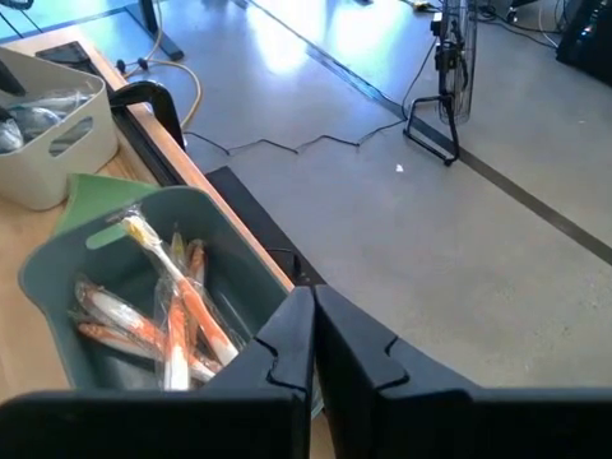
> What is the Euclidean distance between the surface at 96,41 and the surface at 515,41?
~2.457 m.
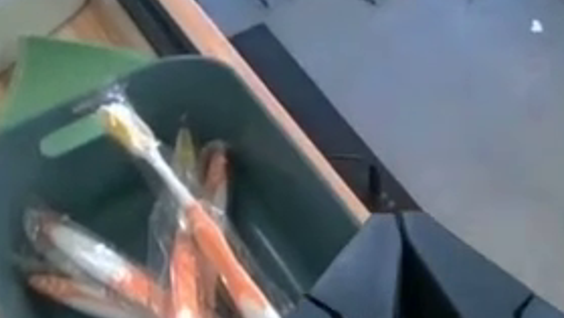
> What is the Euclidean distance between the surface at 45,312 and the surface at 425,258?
~0.282 m.
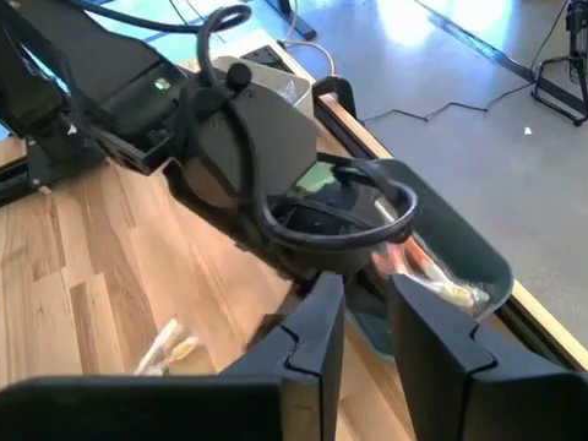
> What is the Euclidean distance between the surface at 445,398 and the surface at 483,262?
~0.328 m.
